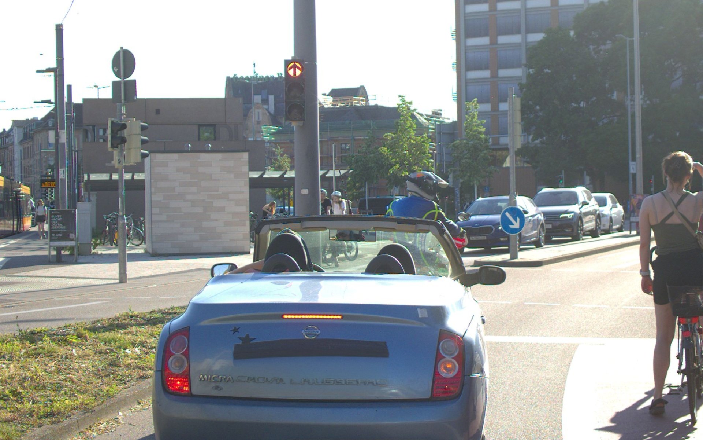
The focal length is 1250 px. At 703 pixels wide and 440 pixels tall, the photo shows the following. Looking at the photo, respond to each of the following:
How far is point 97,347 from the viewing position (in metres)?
11.4

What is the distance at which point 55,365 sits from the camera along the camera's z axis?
34.3 ft

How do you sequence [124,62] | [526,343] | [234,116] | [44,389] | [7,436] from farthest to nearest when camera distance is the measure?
[234,116]
[124,62]
[526,343]
[44,389]
[7,436]

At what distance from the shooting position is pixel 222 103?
72510 mm

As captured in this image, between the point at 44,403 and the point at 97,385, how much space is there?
0.84 metres

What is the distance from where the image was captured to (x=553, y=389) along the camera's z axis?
10.1 meters

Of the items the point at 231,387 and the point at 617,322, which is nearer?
the point at 231,387

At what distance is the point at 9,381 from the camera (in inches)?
366

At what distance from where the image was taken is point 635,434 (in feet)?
27.0

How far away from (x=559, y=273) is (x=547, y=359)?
485 inches

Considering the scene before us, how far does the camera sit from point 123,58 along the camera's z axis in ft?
81.0

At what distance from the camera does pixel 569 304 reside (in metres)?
17.6

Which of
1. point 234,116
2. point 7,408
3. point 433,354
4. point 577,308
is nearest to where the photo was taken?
point 433,354

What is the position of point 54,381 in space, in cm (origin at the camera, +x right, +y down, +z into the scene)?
(-221, 123, 939)

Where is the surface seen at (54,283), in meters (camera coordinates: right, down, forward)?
(-5.67, 1.29, 24.15)

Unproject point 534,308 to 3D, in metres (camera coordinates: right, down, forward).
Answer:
(2.53, 1.26, 17.15)

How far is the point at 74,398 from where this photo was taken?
8.87m

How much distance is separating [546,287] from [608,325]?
18.2ft

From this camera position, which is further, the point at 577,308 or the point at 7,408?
the point at 577,308

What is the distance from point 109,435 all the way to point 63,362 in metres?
2.51

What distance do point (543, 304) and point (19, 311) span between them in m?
7.50

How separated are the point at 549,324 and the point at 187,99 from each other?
58.8 meters
